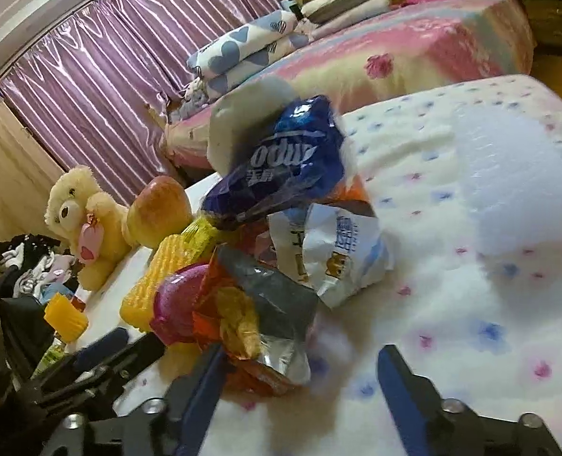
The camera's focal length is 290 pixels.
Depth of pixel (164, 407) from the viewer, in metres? Depth: 0.069 m.
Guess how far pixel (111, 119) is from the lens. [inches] It's about 79.9 in away.
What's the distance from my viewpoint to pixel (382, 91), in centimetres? I'd estimate 51.2 cm.
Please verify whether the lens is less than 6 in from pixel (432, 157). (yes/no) No
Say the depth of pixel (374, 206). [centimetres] 19.0 cm.
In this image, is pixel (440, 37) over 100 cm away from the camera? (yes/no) No
